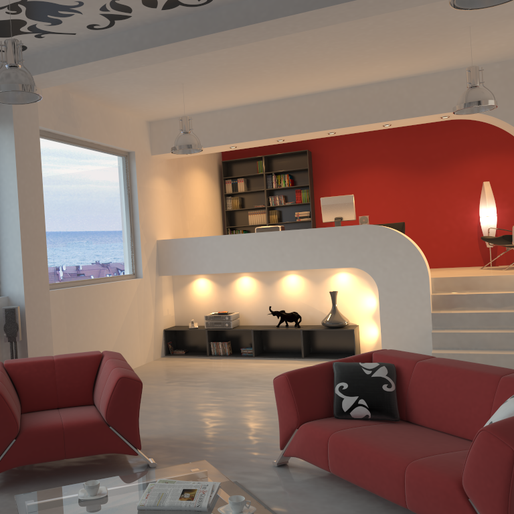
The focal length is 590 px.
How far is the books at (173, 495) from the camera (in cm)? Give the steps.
Endpoints: (142, 495), (214, 497)
Physical span ≈ 36.2 cm
Apparent span = √((214 - 142)² + (497 - 495)²) = 72 px
Distance from the camera = focal length × physical span / apparent span = 590 × 36.2 / 72 = 296.6 cm
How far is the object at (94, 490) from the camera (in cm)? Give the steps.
Endpoints: (78, 491), (107, 491)
Physical span ≈ 14.9 cm
Apparent span = 107 - 78 = 29 px
Distance from the camera = focal length × physical span / apparent span = 590 × 14.9 / 29 = 303.1 cm
